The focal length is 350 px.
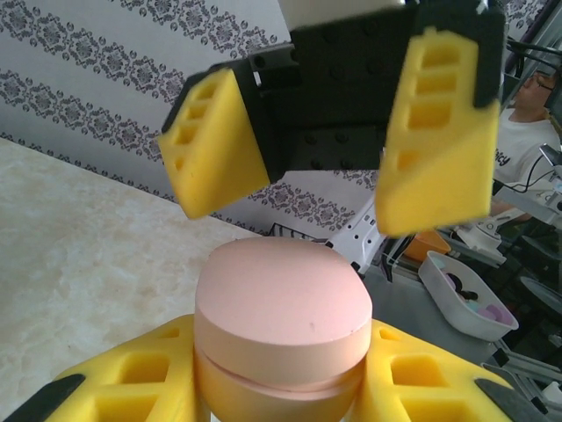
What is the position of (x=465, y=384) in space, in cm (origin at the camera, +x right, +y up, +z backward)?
(3.4, -3.1, -6.2)

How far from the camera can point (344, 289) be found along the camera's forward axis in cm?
7.9

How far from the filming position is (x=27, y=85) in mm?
687

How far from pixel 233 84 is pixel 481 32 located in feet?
0.295

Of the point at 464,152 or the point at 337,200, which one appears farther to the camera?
the point at 337,200

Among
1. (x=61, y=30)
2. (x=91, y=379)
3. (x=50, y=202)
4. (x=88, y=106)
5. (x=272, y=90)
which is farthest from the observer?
(x=88, y=106)

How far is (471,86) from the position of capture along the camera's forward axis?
0.299 feet

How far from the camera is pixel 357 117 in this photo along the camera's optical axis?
0.158 m

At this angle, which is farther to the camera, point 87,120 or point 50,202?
point 87,120

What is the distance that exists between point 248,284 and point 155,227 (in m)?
0.589

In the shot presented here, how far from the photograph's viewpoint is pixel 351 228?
1.596ft

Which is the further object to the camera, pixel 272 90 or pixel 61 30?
pixel 61 30

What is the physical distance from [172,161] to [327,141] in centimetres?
7.8

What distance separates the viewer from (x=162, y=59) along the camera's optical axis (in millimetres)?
668

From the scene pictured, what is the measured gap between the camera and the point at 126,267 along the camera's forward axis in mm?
512

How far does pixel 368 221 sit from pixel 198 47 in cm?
46.7

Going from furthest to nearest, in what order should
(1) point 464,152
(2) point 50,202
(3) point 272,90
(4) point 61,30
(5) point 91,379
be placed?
(4) point 61,30 > (2) point 50,202 > (3) point 272,90 > (1) point 464,152 > (5) point 91,379

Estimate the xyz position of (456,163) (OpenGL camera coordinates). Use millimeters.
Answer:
(45, 12, -86)

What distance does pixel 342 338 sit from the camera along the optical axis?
0.220ft

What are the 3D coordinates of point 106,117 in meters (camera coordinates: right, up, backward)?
(-0.353, 0.202, -0.718)

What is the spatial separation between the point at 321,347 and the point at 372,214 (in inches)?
16.97

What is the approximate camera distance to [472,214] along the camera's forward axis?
0.096 metres

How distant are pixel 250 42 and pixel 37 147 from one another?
51.1cm
